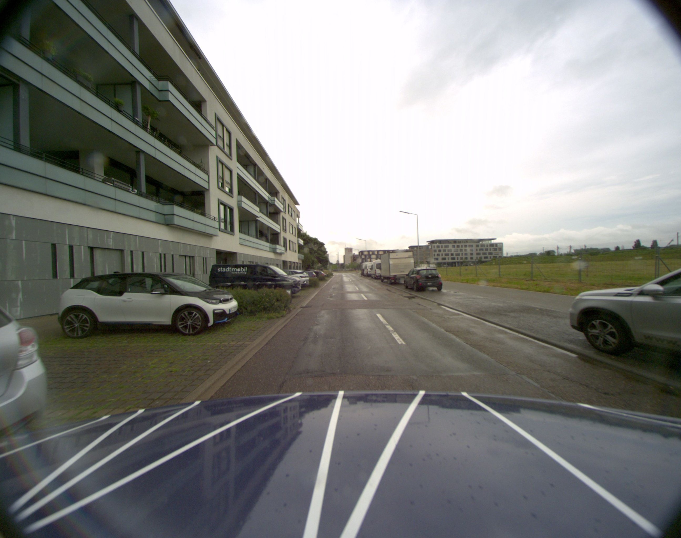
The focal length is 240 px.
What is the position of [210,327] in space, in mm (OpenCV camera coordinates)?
(-3214, 1358, 5853)

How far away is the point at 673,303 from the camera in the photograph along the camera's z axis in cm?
326

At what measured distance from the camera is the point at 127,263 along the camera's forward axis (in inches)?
441

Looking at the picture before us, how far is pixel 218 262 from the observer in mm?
21589

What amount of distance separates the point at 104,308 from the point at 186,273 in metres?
10.9

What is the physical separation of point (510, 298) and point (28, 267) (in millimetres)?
17697

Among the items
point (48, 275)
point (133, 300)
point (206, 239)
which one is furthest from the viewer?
point (206, 239)

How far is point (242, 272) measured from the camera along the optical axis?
1304cm

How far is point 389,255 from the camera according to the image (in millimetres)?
20968

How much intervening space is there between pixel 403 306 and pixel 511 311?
146 inches

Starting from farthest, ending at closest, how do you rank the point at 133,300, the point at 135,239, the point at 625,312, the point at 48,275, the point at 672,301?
the point at 135,239 > the point at 48,275 > the point at 133,300 > the point at 625,312 > the point at 672,301

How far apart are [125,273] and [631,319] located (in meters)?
16.2

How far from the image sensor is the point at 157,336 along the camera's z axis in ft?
21.0

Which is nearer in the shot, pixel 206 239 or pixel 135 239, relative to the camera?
pixel 135 239

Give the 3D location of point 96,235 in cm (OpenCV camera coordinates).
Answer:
(-1007, -150, 979)

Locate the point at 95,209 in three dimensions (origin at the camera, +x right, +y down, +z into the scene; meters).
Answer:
(-10.19, -2.55, 9.89)

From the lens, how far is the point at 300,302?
1244 centimetres

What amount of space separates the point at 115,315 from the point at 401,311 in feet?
27.2

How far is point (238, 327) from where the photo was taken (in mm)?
7278

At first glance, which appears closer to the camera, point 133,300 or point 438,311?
point 133,300

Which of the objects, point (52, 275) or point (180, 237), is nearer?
point (52, 275)

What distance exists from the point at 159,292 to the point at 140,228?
340 inches

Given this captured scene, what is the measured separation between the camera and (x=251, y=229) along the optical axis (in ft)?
96.8
